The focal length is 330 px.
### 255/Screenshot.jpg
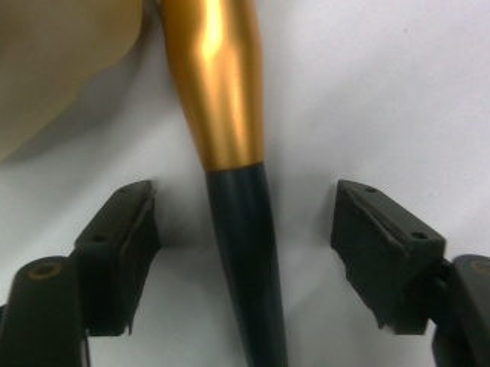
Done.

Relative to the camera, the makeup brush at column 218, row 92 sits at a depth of 8.1 cm.
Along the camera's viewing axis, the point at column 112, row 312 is 6.3 cm out.
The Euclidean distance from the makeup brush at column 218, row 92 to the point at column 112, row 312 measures 5.5 cm.
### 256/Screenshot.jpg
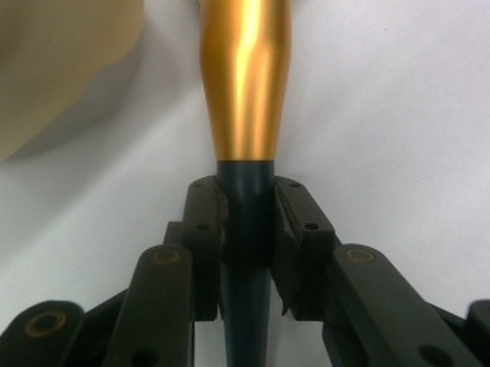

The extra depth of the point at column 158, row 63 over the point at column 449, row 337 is 5.5 cm.
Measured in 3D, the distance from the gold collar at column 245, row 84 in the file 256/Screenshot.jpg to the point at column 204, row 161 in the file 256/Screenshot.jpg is 4.0 cm.
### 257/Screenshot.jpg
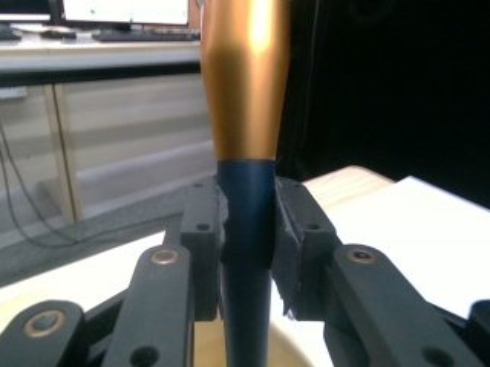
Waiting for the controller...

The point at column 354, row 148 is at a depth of 132.7 cm.
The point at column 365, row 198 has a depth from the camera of 52.3 cm.
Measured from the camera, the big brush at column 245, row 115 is 8.0 cm away.
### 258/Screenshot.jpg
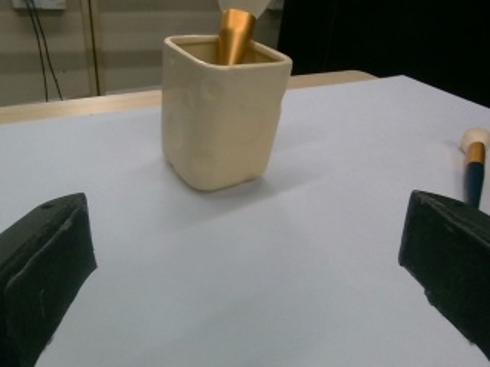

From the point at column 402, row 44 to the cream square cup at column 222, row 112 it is 120.2 cm.
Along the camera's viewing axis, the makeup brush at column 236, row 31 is 27.0 cm out.
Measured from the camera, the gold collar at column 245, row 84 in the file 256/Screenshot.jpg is 7.5 cm away.
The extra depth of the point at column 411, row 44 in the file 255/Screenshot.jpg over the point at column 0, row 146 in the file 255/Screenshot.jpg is 2.5 cm.
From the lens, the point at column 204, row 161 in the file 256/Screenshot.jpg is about 10.9 cm away.
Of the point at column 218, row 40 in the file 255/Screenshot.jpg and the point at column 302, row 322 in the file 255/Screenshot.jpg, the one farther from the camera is the point at column 302, row 322 in the file 255/Screenshot.jpg.
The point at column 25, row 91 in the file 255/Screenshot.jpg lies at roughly 6.8 cm from the camera.
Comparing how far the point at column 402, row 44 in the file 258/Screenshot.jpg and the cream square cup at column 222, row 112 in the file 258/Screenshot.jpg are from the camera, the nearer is the cream square cup at column 222, row 112 in the file 258/Screenshot.jpg.
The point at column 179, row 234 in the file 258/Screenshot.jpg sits 23.9 cm from the camera.
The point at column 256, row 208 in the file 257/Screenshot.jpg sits 8.4 cm from the camera.
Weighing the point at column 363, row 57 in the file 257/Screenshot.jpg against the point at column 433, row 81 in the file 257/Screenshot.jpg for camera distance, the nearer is the point at column 433, row 81 in the file 257/Screenshot.jpg.
